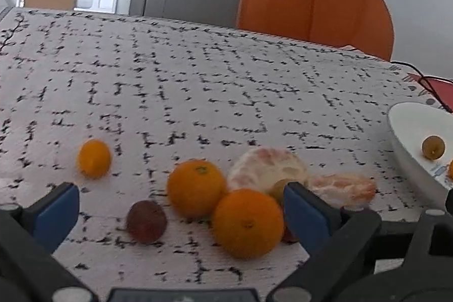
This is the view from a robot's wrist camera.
Query: Is the dark brown wrinkled fruit near <145, 223> less or more of a hazard to an arm working on the right side of the view than to one on the left? Return JSON.
Result: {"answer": "less"}
Query: If the camera turned toward the white plate near <411, 122> and badly overshot, from which edge of the view would the white plate near <411, 122> leave, left or right? Return JSON.
Result: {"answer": "left"}
Query: Pushing it away from the image centre, which direction does the white plate near <411, 122> go: right or left? Return JSON.
Result: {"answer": "right"}
Query: To get rid of the yellow round fruit near <95, 154> with a single half-width crop, which side should I cut away, left or right? Return JSON.
Result: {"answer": "left"}
